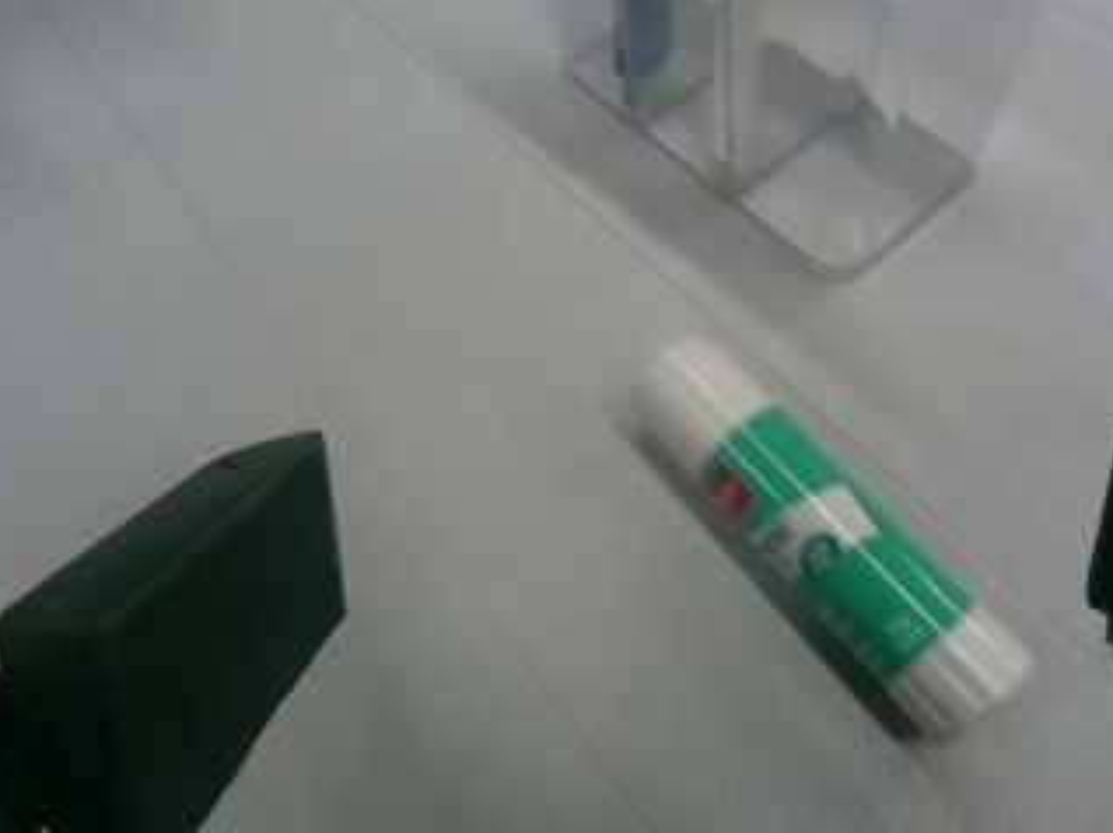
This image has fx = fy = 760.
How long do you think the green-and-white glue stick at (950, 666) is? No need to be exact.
0.10 metres.
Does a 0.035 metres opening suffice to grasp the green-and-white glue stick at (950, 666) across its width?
Yes.
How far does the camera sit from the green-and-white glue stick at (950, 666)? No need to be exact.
0.14 metres.
